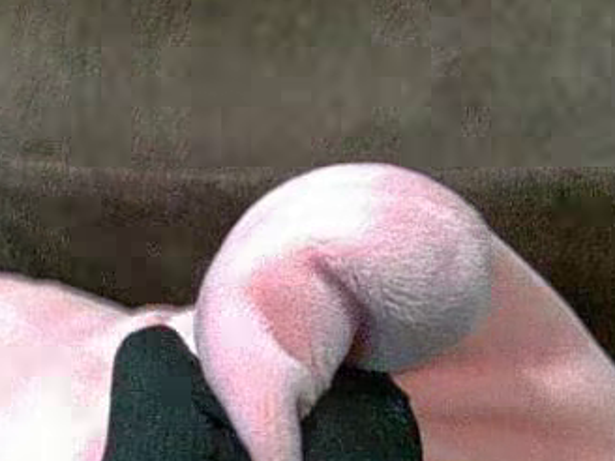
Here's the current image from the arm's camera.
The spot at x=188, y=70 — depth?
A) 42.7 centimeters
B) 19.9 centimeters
B
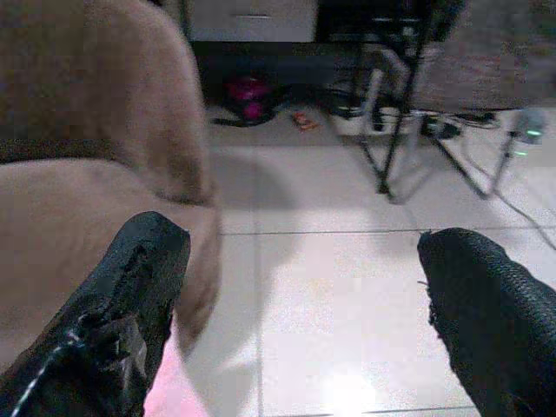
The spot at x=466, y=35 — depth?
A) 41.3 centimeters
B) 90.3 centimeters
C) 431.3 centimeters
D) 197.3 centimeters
B
